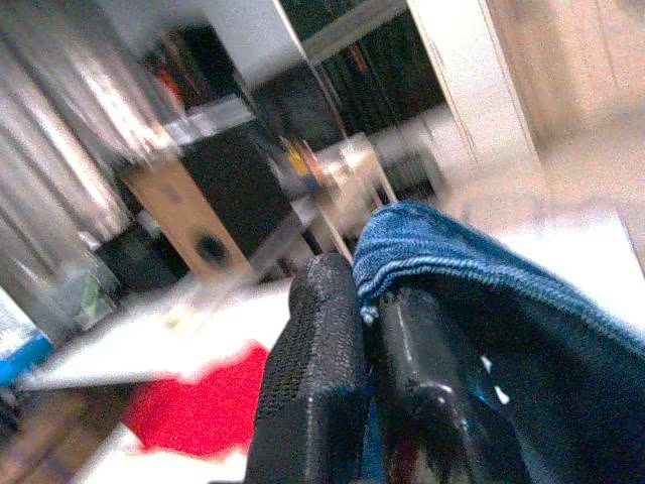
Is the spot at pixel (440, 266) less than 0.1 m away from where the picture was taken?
yes
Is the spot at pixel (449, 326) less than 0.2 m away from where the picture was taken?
yes
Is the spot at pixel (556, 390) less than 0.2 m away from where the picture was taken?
yes
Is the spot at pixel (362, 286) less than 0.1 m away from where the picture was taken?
yes
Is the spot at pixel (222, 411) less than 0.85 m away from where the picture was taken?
yes
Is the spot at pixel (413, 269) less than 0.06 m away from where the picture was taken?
no
